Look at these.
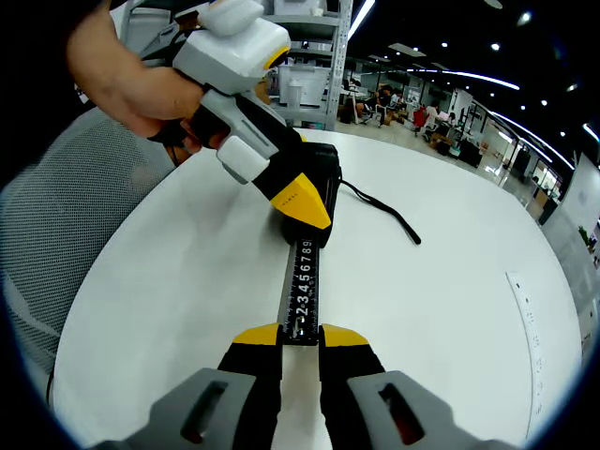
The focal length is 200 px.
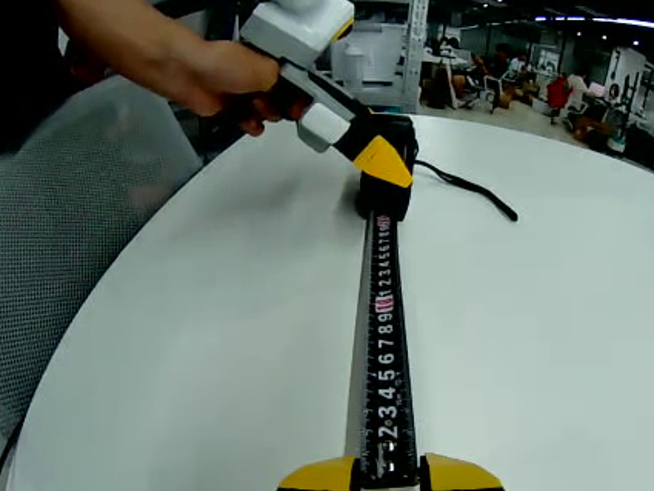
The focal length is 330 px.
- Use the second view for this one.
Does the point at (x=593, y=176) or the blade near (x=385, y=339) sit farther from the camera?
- Probably the point at (x=593, y=176).
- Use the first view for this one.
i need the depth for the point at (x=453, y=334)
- Roughly 13.1 cm.
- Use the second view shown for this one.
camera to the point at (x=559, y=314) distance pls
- Estimated at 18.9 cm.
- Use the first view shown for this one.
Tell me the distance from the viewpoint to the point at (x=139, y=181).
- Maybe 24.2 cm.
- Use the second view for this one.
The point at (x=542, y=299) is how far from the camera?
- The point at (x=542, y=299) sits about 20.3 cm away.
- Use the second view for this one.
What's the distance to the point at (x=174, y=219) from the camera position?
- It's roughly 33.3 cm from the lens.
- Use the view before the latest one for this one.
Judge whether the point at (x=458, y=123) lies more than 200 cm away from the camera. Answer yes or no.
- yes
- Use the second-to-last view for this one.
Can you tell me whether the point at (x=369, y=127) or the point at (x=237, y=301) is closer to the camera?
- The point at (x=237, y=301) is closest.
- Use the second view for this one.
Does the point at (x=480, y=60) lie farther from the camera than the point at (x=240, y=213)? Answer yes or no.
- yes
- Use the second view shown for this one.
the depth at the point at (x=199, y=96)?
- About 23.4 cm.
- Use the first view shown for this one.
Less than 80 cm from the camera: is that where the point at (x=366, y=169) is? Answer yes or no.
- yes
